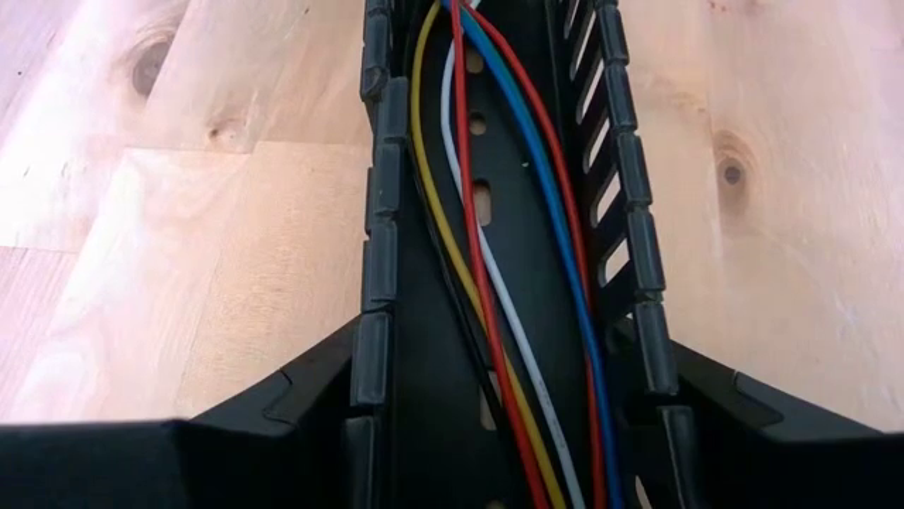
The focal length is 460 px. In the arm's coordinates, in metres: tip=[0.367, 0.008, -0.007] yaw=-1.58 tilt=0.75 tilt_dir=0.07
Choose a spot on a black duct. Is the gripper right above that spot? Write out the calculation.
Black duct: pixel (530, 259)
Where the gripper would land: (497, 338)
Gap right in the image ≈ 0.008 m
Gap up in the image ≈ 0.015 m
Image right, in the arm's axes = (cos(yaw), sin(yaw)) = (cos(-1.58), sin(-1.58)) = (-0.009, -1.000)
Image up, in the arm's axes = (-sin(yaw), cos(yaw)) = (1.000, -0.009)
Move = gap right × image right + gap up × image up = 0.008 × (-0.009, -1.000) + 0.015 × (1.000, -0.009) = (0.015, -0.008) m
Target = tip + move = (0.367, 0.008) + (0.015, -0.008) = (0.382, 0.000) m
Length of the move = √(0.015² + (-0.008)²) = 0.017 m
Lined up (within 0.02 m)? 0.017 < 0.02, so yes
